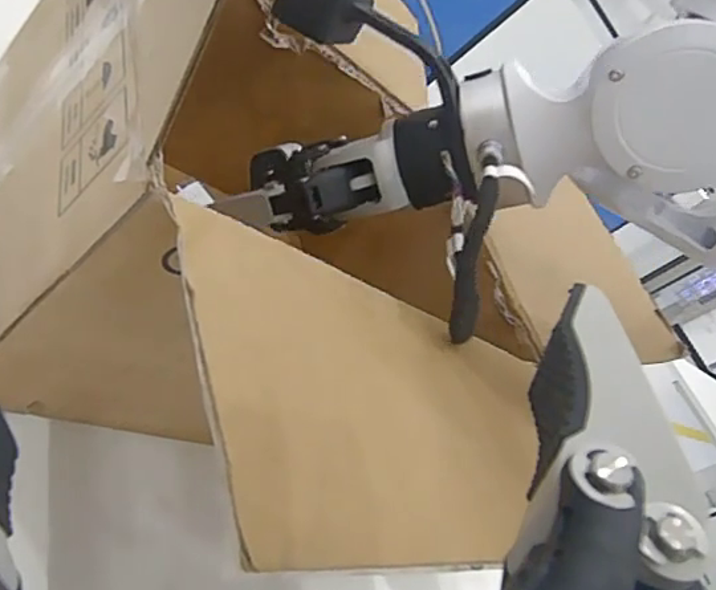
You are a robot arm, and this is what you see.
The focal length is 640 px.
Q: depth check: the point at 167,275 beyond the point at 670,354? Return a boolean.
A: False
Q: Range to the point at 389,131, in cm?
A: 35
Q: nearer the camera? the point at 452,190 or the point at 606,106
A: point at 606,106
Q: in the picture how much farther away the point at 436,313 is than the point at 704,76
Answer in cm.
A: 20
